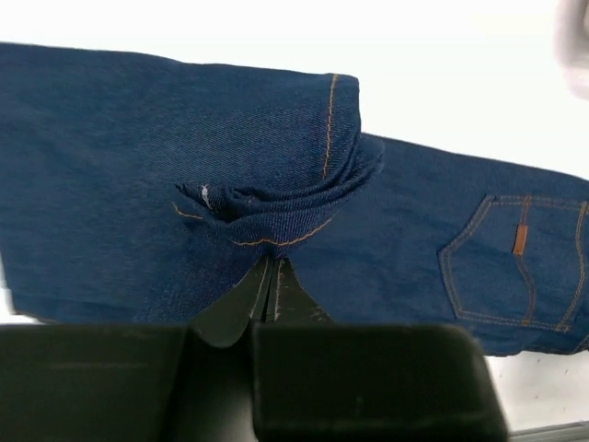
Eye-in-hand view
Q1. Range to the point at [44, 171]?
A1. approximately 28.5cm

Q2. If I'm looking through this camera, how far away is the point at [191, 40]?
A2. approximately 28.2cm

Q3. What's the camera's distance to the point at [377, 101]?
A3. approximately 32.3cm

Q4. Not the pixel distance, the real one: how far is the point at [377, 101] from the point at [154, 40]?
A4. approximately 19.3cm

Q5. How far off is the point at [154, 40] from whoever took this picture?
A5. approximately 27.7cm

Q6. In this image, which is closer: the point at [421, 296] or the point at [82, 302]?
A6. the point at [82, 302]

